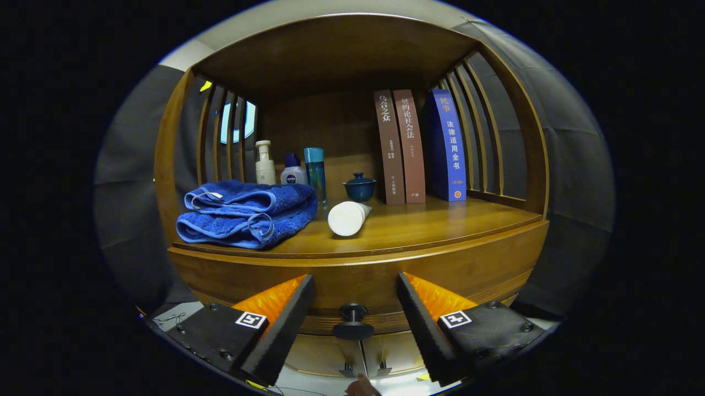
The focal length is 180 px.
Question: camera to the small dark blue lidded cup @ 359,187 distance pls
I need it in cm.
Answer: 36.8

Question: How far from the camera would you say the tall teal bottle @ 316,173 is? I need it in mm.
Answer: 350

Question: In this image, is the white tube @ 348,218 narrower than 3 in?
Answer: yes

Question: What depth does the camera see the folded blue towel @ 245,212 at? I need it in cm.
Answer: 16.8

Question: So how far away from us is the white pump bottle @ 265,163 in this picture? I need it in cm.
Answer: 34.9

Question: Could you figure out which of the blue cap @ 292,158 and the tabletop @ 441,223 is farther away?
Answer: blue cap

